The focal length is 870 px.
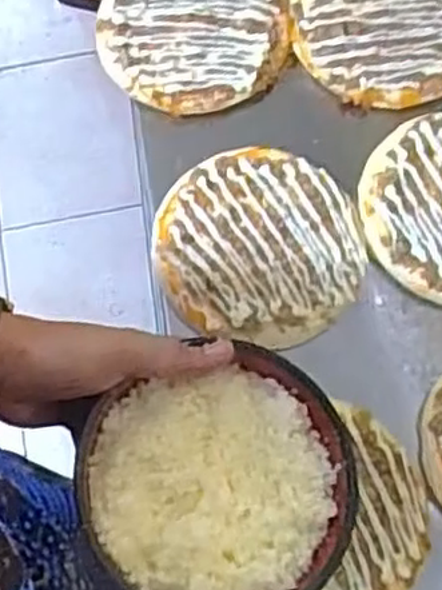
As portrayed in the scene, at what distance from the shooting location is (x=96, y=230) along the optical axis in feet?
4.893

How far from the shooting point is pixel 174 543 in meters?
0.443

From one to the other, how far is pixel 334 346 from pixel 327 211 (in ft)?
0.328

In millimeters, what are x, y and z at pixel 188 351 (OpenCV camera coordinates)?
(-17, 29, 452)

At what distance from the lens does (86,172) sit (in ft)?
4.842

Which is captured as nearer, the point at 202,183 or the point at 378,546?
the point at 378,546

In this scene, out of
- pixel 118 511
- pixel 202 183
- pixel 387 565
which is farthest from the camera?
pixel 202 183

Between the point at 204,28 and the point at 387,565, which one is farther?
the point at 204,28

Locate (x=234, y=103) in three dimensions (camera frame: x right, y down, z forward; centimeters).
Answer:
(1.0, -15.1, 68.1)

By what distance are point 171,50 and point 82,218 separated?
830mm

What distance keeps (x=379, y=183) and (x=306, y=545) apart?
296 mm

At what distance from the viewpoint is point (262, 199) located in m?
0.640

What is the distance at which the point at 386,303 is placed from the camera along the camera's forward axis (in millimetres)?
651

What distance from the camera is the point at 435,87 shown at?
26.90 inches

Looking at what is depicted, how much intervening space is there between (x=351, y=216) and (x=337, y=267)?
0.044 m

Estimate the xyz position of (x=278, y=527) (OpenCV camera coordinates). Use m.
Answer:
(0.029, 0.121, 0.463)

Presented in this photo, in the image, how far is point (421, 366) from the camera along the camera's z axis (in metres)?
0.658

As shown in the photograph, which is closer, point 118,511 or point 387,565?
point 118,511

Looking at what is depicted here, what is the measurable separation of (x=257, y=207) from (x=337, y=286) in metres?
0.081

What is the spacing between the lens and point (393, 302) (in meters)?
0.651

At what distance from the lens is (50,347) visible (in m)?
0.436

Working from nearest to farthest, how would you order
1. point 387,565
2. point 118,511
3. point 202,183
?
point 118,511
point 387,565
point 202,183

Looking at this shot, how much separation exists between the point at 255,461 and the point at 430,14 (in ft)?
1.335
